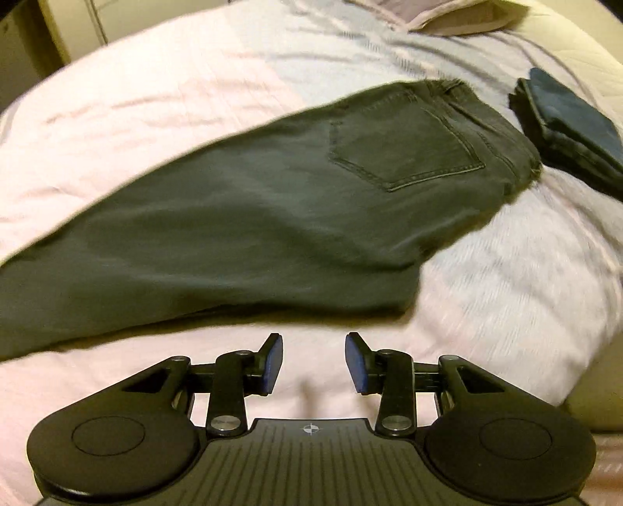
The surface at (240, 136) appears at a camera distance of 30.5 cm.
Straight-line distance, the surface at (431, 114) to the bed at (156, 97): 42.1 cm.
The range from the camera to the bed at (156, 97) is 36.3 cm.
The camera is separated from the surface at (273, 47) by 41.3 cm.
Along the camera's viewing axis, the surface at (441, 73) is 38.0 cm out.
The surface at (238, 230) is at a depth of 24.7 cm.
